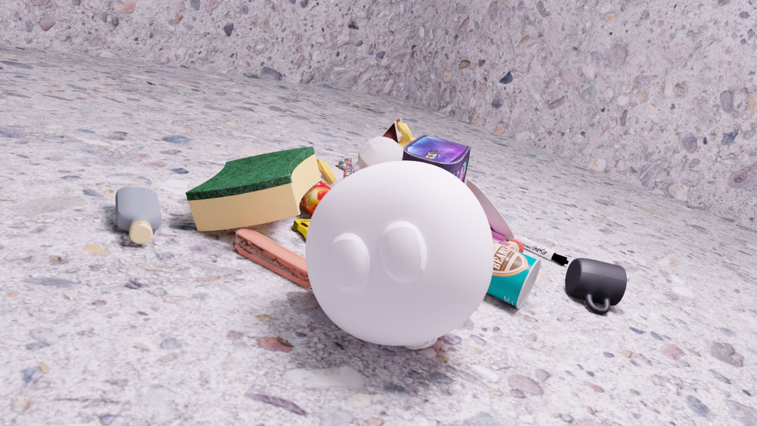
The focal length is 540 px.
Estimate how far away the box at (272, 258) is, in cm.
91.8
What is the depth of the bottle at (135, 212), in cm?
93.3
